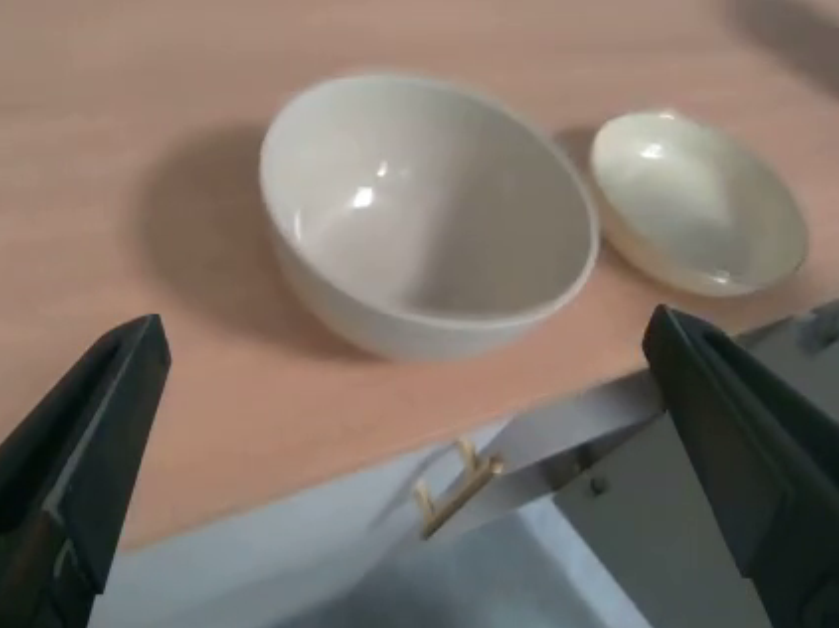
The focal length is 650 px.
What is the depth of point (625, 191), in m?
0.364
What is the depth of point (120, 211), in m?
0.266
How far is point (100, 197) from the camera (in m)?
0.267
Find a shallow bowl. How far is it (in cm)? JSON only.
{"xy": [700, 201], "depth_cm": 37.4}
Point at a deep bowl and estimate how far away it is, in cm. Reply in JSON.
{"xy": [422, 215], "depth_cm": 31.1}
